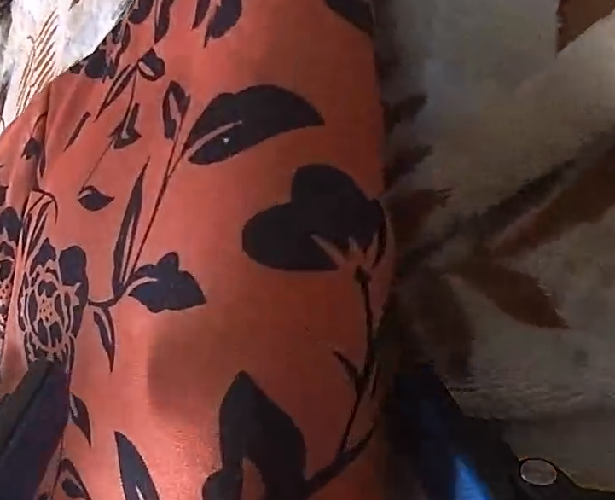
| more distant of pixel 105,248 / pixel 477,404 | pixel 105,248 |
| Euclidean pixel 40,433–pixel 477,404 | 0.095 metres |
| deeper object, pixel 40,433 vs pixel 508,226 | pixel 508,226 |
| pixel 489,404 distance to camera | 0.114 metres |
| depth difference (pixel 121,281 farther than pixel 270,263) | 0.034 metres |
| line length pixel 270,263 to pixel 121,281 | 0.055 metres |
